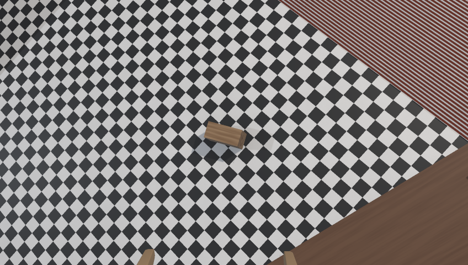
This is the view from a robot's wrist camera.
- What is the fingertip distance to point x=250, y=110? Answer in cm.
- 30.6 cm
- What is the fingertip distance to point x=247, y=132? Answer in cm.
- 29.7 cm
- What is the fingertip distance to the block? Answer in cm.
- 27.2 cm
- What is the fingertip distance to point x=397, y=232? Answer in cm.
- 30.2 cm
